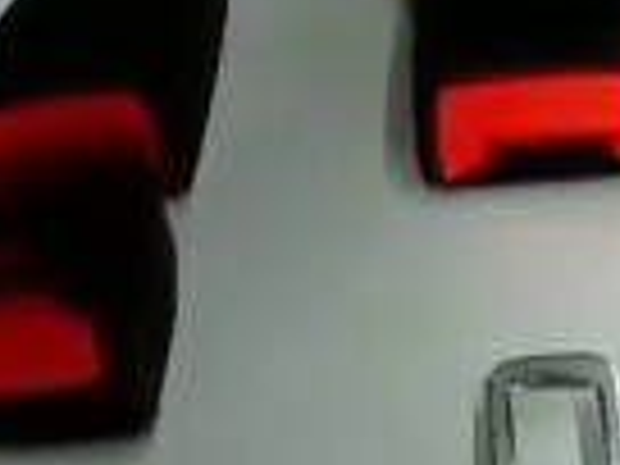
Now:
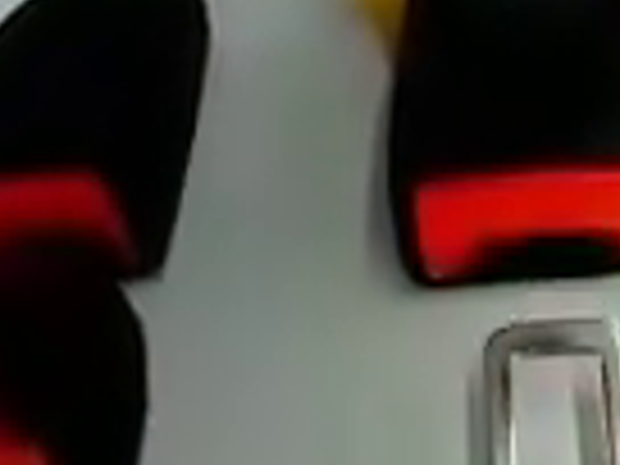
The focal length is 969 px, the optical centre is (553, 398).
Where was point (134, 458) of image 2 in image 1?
[164, 352]
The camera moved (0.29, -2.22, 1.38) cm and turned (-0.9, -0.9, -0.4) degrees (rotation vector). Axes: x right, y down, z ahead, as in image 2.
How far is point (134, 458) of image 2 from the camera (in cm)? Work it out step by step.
In image 1: (164, 352)
Lens distortion: too large to triangulate
Depth ≈ 14.9 cm
